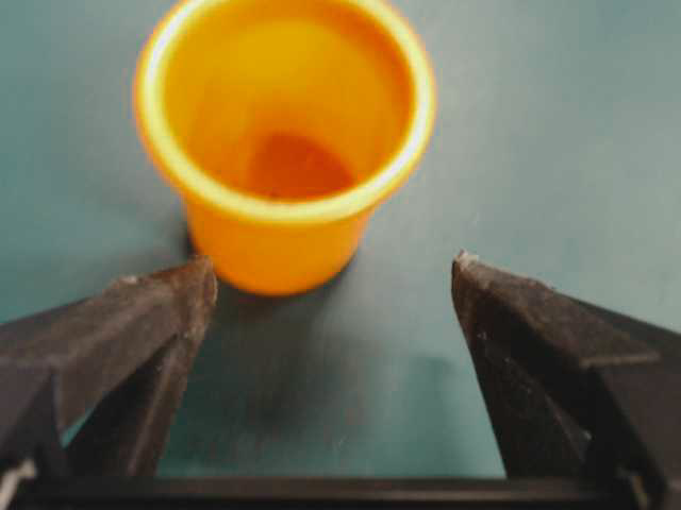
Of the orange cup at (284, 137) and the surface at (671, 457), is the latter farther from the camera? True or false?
false
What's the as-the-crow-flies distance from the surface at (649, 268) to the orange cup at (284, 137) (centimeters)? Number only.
11.1
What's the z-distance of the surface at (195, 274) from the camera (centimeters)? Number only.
14.9
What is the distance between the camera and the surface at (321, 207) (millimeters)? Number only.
124
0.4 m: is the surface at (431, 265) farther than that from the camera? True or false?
false
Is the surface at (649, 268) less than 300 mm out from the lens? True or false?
true
